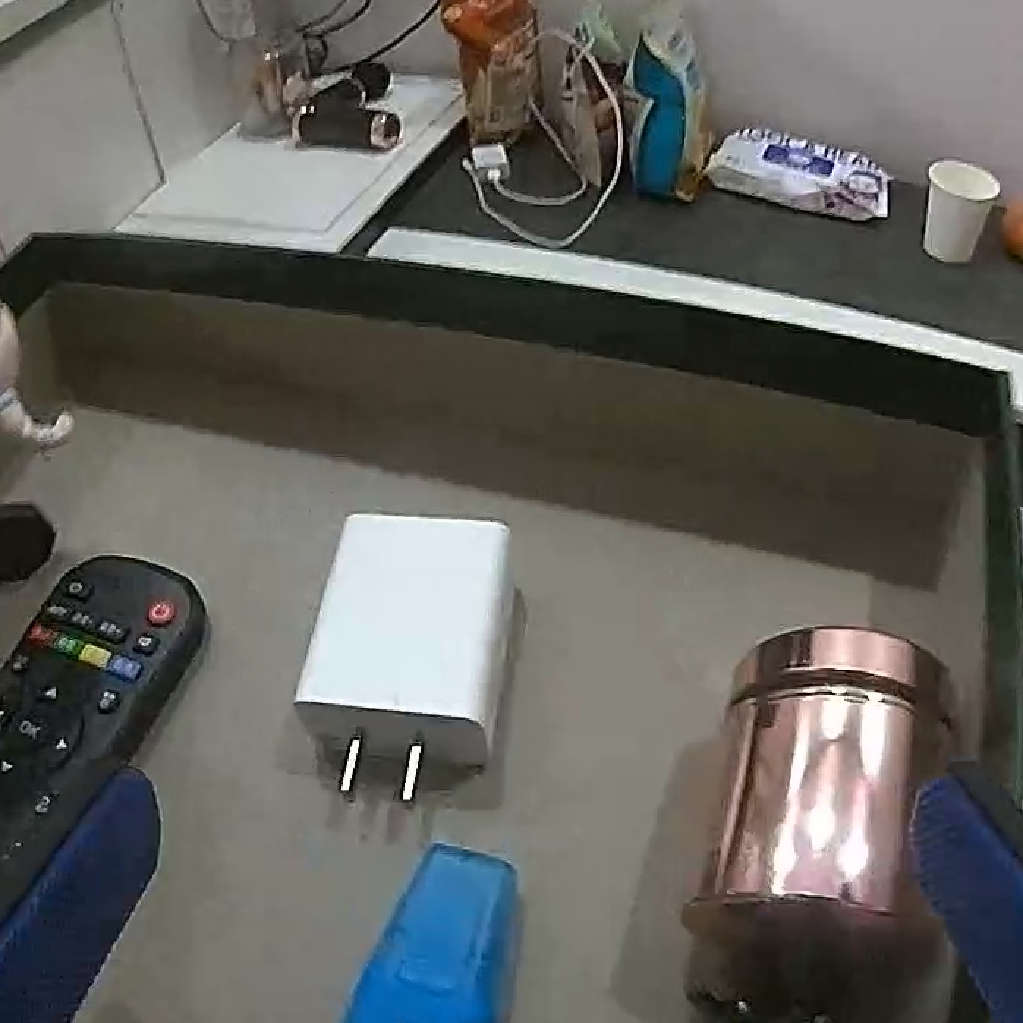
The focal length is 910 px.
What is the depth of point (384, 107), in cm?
97.8
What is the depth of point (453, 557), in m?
0.192
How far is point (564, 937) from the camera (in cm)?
16.2
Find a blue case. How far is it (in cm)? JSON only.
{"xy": [427, 1009], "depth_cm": 13.9}
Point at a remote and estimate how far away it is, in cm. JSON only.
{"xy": [19, 863], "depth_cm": 8.0}
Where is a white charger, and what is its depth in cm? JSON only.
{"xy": [411, 638], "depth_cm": 18.1}
